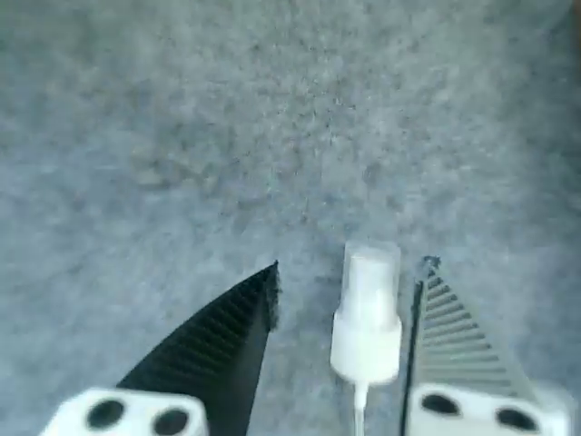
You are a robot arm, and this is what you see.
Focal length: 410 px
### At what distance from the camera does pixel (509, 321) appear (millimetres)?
140 millimetres.

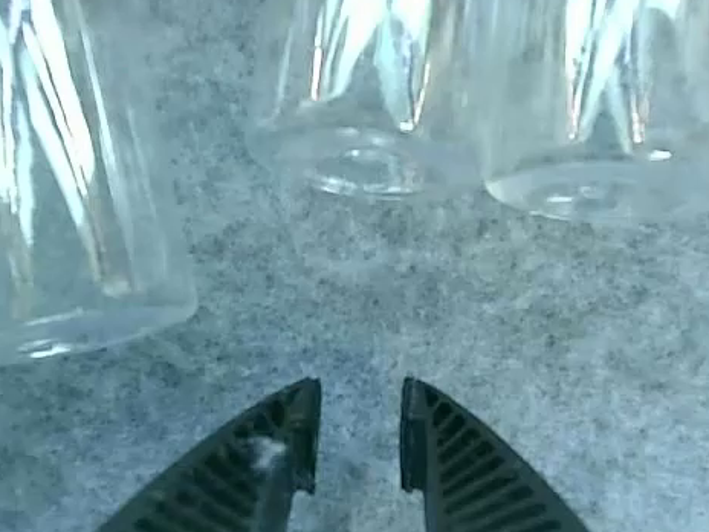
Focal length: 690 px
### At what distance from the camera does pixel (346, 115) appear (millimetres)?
142 millimetres.

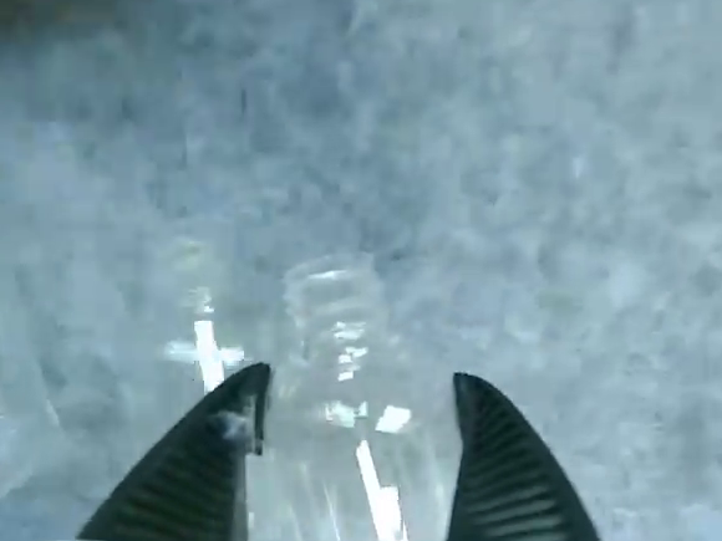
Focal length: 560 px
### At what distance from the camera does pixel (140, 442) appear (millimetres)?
174 millimetres.

